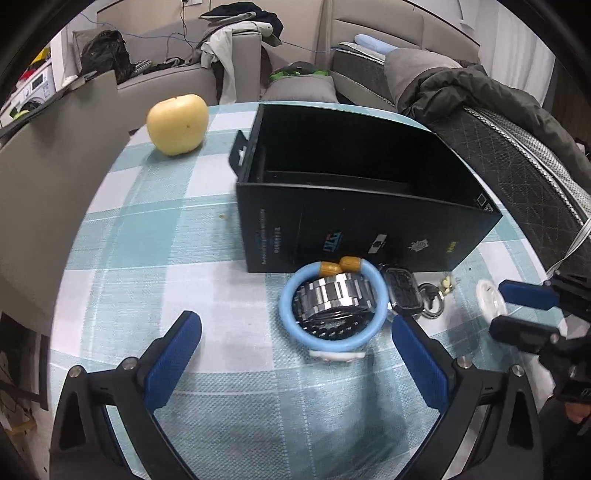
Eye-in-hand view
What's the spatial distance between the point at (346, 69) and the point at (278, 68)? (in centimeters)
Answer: Roughly 57.4 cm in a straight line.
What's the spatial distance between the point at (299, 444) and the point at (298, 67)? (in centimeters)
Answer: Roughly 172.5 cm in a straight line.
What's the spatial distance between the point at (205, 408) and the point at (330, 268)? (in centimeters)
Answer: Roughly 10.6 cm in a straight line.
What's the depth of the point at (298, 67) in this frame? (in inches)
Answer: Approximately 45.9 in.
